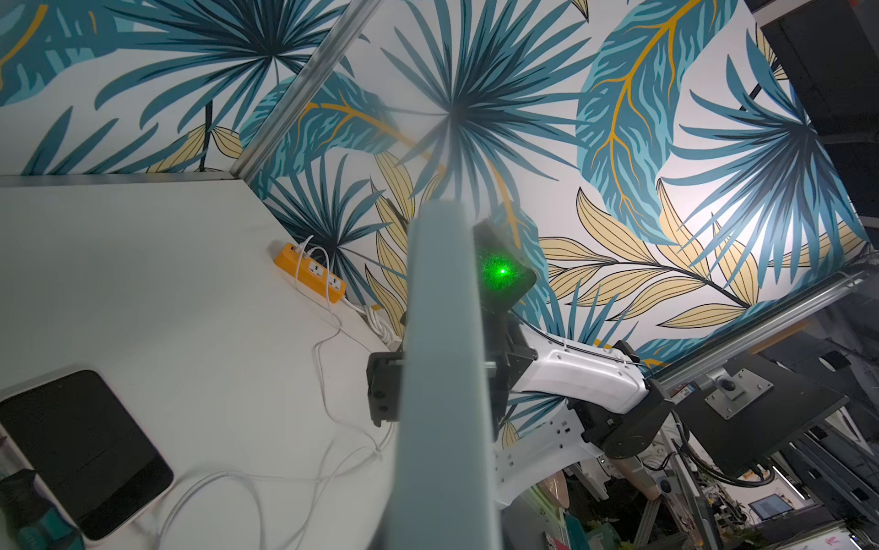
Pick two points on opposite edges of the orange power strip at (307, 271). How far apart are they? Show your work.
True span ~ 15.8 cm
Edges: (280, 252), (343, 295)
Span in pixels = sqrt((343 - 280)**2 + (295 - 252)**2) = 76 px
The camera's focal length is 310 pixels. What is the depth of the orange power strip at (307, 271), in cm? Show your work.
Depth = focal length * true span / span in pixels = 310 * 15.8 / 76 = 64.4 cm
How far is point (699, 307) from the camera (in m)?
0.698
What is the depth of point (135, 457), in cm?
31.5
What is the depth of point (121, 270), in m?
0.414
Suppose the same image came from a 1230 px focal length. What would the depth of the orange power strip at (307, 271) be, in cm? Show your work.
Depth = focal length * true span / span in pixels = 1230 * 15.8 / 76 = 255.7 cm
